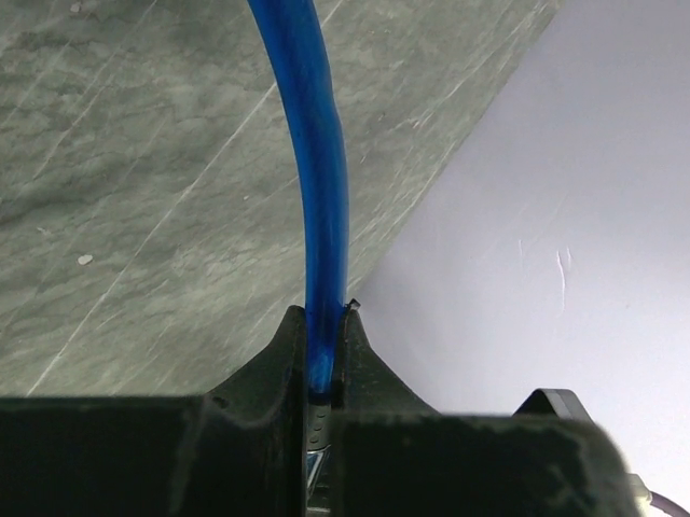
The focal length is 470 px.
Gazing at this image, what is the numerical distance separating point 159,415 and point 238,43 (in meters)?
0.190

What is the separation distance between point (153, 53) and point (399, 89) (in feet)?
0.703

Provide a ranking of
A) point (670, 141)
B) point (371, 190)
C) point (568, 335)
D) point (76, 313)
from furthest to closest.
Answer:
point (568, 335) > point (670, 141) > point (371, 190) > point (76, 313)

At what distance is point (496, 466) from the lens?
0.031 metres

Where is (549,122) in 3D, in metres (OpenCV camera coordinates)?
(0.262, -0.174, 0.592)

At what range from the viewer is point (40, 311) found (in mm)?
208

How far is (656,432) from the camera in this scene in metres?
0.598

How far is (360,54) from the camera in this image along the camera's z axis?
10.59 inches

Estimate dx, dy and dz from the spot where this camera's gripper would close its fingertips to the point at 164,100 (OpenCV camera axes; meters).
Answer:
(-0.066, -0.081, 0.034)

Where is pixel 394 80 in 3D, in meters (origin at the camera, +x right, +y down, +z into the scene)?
(0.034, -0.124, 0.324)

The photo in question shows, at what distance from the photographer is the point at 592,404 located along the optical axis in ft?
2.060

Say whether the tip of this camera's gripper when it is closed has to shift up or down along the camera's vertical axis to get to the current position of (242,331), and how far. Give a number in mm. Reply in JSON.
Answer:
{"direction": "down", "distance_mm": 48}

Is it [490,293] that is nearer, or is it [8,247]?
[8,247]

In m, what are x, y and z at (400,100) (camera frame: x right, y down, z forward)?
(0.042, -0.120, 0.355)

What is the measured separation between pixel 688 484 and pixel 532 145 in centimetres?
48.8

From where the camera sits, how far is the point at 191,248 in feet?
0.886

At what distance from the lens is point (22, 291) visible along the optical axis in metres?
0.192

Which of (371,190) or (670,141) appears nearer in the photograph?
(371,190)

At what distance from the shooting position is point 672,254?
1.824 ft

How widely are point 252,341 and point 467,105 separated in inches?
13.28

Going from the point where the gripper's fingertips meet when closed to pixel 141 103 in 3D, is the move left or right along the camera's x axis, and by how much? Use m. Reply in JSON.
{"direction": "left", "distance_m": 0.072}

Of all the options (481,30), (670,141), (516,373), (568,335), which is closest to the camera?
(481,30)

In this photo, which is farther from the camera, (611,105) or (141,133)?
(611,105)

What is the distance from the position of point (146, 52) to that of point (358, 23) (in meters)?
0.126

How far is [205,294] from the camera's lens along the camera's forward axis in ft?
1.057

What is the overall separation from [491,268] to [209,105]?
21.02 inches

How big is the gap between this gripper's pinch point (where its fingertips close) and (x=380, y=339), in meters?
0.629
